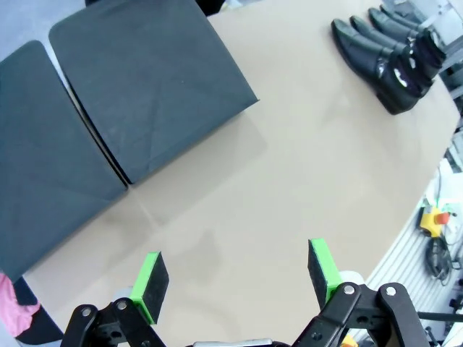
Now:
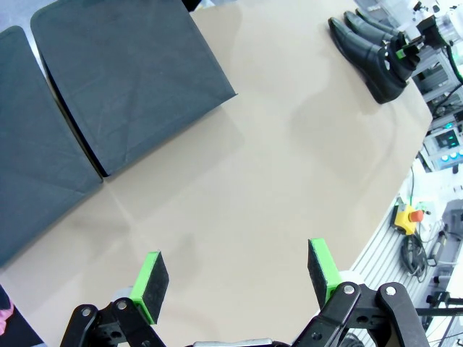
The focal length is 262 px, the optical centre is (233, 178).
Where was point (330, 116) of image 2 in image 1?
[356, 117]
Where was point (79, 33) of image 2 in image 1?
[98, 44]
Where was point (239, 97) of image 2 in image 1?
[261, 102]
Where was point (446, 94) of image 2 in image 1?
out of view
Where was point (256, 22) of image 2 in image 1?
[278, 22]
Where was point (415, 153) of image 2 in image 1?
[442, 152]
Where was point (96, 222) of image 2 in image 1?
[121, 226]
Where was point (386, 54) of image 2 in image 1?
[411, 52]
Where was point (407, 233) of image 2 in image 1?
[433, 235]
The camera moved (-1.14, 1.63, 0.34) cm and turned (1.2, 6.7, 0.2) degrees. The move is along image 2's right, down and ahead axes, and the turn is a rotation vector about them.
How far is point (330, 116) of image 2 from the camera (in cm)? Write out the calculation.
In image 1: (356, 117)
Lens distortion: too large to triangulate
Estimated depth ≈ 52.3 cm
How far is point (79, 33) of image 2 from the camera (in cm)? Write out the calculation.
In image 1: (98, 44)
Lens distortion: too large to triangulate
Estimated depth ≈ 25.7 cm
